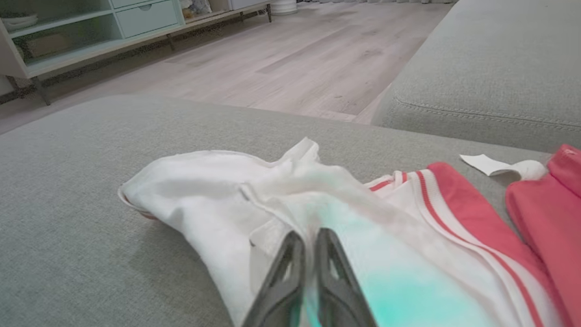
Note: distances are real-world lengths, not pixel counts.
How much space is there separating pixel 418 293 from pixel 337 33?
2.48 m

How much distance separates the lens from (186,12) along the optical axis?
2.44 meters

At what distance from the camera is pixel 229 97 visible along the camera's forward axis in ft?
4.98

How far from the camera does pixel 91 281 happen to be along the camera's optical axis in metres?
0.17

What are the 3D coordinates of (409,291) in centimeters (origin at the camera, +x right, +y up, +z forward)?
(4.4, -4.7, 11.0)

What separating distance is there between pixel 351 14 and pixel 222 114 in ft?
9.60

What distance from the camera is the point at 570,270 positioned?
128mm

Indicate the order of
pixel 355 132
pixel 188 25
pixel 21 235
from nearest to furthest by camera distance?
pixel 21 235 → pixel 355 132 → pixel 188 25

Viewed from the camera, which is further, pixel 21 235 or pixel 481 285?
pixel 21 235

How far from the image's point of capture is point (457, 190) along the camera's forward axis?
178 mm

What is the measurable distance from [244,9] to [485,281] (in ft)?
9.38

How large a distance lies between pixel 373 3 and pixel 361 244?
365.8 centimetres

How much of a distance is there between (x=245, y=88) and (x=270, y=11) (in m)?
1.66

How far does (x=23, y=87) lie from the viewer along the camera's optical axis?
6.303 ft

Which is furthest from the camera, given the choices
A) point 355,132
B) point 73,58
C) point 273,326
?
point 73,58

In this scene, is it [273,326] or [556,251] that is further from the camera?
[556,251]

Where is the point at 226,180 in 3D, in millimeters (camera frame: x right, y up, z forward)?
(-30, -8, 151)

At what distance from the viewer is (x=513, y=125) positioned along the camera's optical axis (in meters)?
0.40

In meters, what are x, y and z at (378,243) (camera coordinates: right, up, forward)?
(0.036, -0.032, 0.125)

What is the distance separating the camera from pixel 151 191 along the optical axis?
0.16 m

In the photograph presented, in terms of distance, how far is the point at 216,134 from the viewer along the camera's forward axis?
1.073ft

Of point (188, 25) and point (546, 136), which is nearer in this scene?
point (546, 136)

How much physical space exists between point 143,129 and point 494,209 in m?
0.34
